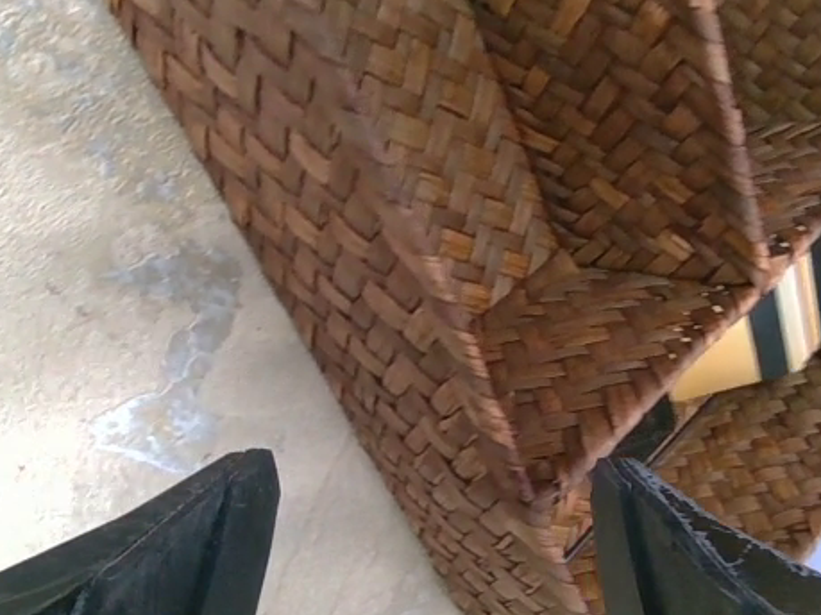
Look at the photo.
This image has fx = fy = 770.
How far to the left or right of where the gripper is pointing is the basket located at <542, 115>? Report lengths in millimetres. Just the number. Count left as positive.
-28
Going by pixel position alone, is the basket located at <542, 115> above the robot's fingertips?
yes
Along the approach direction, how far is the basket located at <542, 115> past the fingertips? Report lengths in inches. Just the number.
4.7
